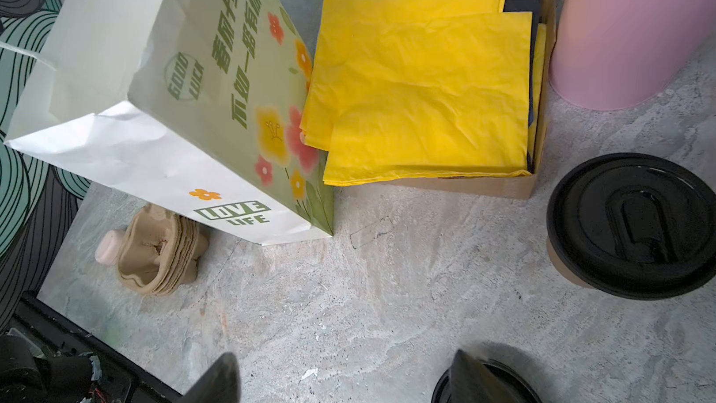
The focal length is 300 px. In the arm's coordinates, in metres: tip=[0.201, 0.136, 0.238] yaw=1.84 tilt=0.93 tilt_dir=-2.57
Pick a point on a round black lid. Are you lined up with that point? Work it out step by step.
Round black lid: pixel (638, 230)
Where the gripper would land if lowered vertically: (430, 345)
Gap right in the picture ≈ 0.142 m
Gap up in the picture ≈ 0.061 m
Picture right, in the arm's axes = (cos(yaw), sin(yaw)) = (cos(1.84), sin(1.84)) = (-0.266, 0.964)
Picture up, in the arm's axes = (-sin(yaw), cos(yaw)) = (-0.964, -0.266)
Move = gap right · picture right + gap up · picture up = 0.142 · (-0.266, 0.964) + 0.061 · (-0.964, -0.266) = (-0.097, 0.121) m
Target = tip + move = (0.201, 0.136) + (-0.097, 0.121) = (0.104, 0.257) m
Length of the move = √((-0.097)² + 0.121²) = 0.155 m
Lined up (within 0.02 m)? 0.155 ≥ 0.02, so no
